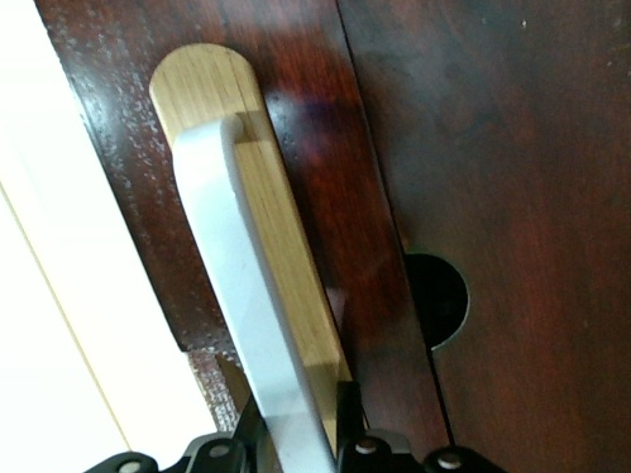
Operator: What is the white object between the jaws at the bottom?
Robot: It is a white bar handle mounted on a pale wood strip.
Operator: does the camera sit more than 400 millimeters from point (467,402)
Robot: No.
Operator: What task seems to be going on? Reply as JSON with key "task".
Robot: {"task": "gripping a handle, likely to open or close a door or drawer"}
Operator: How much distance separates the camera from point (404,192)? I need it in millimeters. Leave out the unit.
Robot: 177
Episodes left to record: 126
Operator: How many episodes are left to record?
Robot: There are 126 episodes left to record.
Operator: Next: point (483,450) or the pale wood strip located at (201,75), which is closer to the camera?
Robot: pale wood strip located at (201,75)
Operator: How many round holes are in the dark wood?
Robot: Just one
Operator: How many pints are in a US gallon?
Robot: 8 pints
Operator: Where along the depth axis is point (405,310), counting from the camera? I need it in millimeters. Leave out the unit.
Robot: 190
